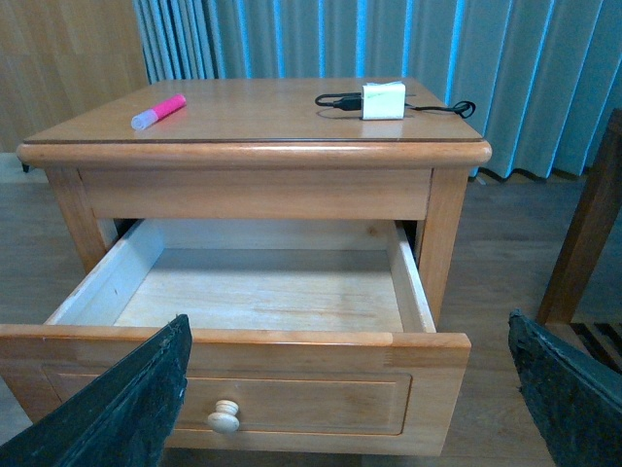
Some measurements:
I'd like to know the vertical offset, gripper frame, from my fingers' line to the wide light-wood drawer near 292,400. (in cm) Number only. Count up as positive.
-20.0

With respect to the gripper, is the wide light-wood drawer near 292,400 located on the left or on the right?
left

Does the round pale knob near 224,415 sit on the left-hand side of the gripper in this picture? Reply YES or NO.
YES

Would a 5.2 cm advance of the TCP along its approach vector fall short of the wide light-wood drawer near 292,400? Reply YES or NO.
YES

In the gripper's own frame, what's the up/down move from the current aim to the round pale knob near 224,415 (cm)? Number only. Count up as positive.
-20.2

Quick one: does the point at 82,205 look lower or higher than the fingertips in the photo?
higher

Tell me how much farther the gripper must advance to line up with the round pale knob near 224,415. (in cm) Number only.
11.5

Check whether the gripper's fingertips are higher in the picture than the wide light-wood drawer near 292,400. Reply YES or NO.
YES

